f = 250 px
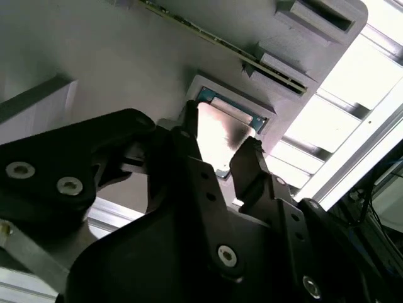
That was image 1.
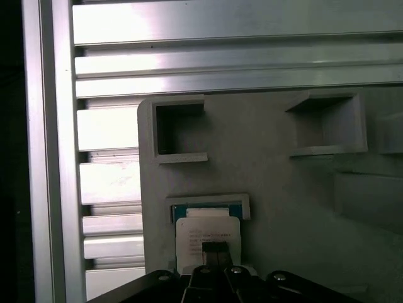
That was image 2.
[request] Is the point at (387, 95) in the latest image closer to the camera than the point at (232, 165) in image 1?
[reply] No.
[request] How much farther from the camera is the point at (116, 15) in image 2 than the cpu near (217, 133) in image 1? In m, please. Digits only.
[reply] 0.03
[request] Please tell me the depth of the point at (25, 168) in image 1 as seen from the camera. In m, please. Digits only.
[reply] 0.06
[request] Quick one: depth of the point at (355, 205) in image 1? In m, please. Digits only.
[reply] 1.15
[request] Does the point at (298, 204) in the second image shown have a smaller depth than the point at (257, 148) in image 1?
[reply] No.
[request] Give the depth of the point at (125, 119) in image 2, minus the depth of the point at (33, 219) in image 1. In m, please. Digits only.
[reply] 0.13
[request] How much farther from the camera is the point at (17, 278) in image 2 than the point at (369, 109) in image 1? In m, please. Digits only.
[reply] 0.85
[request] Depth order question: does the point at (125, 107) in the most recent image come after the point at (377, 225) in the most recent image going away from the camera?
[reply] Yes.
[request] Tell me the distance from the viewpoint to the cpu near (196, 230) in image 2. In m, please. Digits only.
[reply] 0.16
